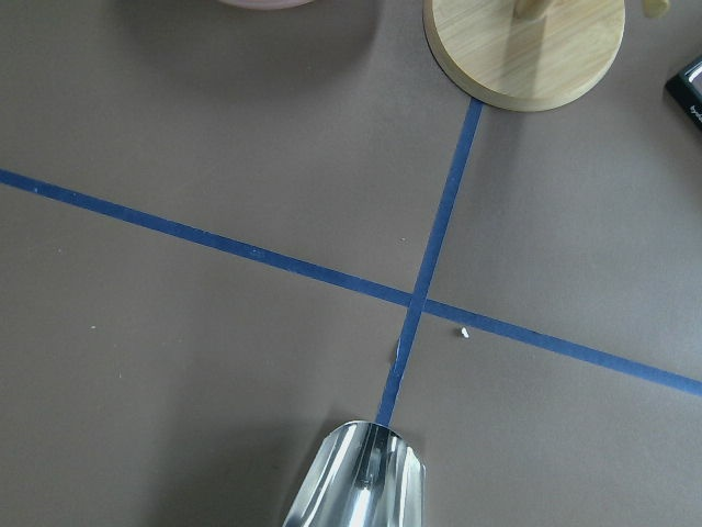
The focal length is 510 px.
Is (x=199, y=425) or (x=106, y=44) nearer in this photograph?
(x=199, y=425)

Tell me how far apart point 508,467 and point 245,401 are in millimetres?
189

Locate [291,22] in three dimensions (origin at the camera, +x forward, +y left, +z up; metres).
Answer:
(0.380, 0.046, 0.180)

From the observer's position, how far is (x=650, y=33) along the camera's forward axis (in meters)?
0.385

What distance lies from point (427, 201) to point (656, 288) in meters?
0.177

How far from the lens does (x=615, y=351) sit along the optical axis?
1.187 ft

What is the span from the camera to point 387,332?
0.360 meters

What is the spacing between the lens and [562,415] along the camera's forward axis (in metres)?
0.357

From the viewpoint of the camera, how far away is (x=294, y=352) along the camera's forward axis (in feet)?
1.173

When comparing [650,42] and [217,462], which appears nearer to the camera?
[217,462]

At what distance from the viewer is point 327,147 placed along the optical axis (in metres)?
0.372

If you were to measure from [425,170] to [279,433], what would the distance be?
21.4 cm

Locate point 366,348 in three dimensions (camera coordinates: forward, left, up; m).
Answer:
(0.359, -0.010, -0.061)

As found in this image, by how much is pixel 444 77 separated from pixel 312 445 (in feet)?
0.929

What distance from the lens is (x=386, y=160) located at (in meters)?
0.372

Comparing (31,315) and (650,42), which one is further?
(650,42)

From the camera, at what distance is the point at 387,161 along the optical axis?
14.63 inches

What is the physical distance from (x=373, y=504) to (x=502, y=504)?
9.3 centimetres

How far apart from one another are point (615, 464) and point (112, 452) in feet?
1.148

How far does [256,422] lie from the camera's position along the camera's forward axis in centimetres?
35.2

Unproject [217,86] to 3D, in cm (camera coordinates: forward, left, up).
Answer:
(37.5, 9.9, 13.0)
